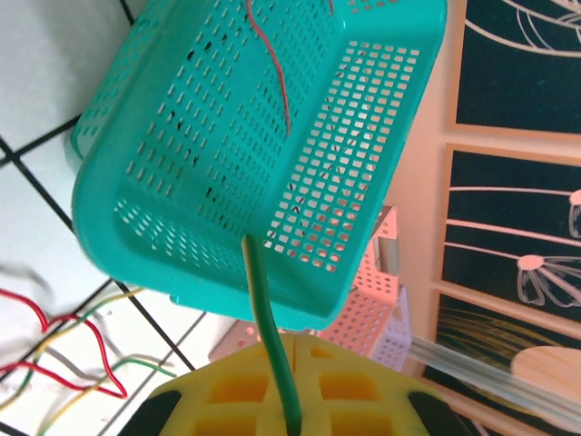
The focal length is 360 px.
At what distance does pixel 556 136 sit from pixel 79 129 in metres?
0.51

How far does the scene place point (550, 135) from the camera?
17.40 inches

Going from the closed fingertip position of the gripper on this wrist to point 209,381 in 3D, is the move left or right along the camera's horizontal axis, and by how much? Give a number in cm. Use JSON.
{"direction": "left", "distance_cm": 1.6}

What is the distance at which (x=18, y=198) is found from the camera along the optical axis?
19.1 cm

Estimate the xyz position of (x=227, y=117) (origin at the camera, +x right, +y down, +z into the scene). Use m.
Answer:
(-0.050, -0.084, 0.295)

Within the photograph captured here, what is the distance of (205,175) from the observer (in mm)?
292

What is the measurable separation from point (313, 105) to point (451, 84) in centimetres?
21.1

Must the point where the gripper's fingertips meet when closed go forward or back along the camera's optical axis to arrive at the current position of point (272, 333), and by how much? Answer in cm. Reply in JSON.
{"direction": "back", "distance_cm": 3.0}

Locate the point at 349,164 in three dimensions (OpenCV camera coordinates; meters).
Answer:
(0.061, -0.055, 0.356)

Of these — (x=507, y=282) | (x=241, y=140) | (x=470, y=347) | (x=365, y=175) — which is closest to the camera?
(x=241, y=140)

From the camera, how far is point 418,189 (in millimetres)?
607

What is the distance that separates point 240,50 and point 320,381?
0.28 m

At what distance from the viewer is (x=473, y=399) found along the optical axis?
2.674 ft

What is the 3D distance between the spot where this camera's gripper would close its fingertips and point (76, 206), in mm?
83

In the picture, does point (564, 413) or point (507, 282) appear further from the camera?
point (564, 413)

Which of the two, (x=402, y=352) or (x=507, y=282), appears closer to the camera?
(x=507, y=282)

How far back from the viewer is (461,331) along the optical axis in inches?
31.41

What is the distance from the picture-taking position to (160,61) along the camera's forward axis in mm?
124

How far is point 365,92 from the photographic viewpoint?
1.232ft

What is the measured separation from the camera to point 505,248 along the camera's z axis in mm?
589

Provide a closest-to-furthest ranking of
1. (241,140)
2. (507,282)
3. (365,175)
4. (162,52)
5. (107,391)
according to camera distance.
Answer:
1. (162,52)
2. (107,391)
3. (241,140)
4. (365,175)
5. (507,282)

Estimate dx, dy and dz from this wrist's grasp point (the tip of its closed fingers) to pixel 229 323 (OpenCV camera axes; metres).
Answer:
(-0.063, 0.072, 0.275)

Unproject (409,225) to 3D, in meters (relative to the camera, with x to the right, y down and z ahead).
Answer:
(0.228, 0.011, 0.674)

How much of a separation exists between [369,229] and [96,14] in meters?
0.26

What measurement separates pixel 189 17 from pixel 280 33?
0.22 metres

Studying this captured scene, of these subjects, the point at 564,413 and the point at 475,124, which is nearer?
the point at 475,124

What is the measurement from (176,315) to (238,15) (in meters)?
0.25
